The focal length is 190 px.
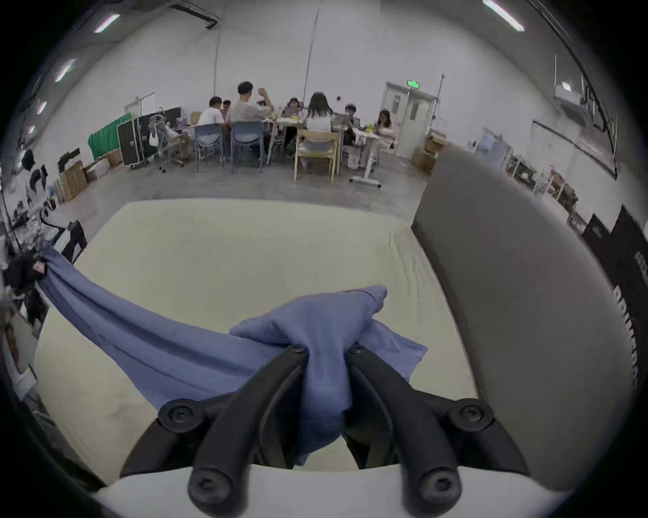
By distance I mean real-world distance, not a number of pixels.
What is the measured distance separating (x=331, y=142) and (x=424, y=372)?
2.61m

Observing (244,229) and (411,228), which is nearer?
(244,229)

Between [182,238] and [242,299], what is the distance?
1.526 ft

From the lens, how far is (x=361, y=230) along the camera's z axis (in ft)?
2.88

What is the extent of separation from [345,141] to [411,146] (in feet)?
10.02

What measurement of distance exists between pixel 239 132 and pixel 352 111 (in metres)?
2.15

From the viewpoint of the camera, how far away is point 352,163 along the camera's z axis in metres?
3.14

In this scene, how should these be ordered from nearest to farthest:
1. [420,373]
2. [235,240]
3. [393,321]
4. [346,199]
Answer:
1. [420,373]
2. [393,321]
3. [235,240]
4. [346,199]

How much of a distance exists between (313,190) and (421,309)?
6.689 feet

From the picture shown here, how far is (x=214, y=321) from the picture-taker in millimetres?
477

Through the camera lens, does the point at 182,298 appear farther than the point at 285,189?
No

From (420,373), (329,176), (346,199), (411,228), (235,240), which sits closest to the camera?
(420,373)

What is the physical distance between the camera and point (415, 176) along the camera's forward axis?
3.70m

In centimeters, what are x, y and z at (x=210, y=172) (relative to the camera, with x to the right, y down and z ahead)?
(-184.9, -142.9, 258.5)

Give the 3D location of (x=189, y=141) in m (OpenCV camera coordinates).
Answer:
(-2.763, -2.416, 2.813)

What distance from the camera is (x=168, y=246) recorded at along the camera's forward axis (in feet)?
2.15

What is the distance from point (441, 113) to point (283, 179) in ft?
17.77

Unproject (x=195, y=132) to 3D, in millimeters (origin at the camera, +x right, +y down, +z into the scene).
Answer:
(-1966, -1950, 2094)

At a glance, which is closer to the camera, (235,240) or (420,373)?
(420,373)

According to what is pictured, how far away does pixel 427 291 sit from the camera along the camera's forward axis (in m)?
0.65

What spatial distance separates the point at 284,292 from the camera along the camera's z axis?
58.5 centimetres

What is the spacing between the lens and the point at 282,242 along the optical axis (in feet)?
2.48

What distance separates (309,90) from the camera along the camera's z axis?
3.74 meters
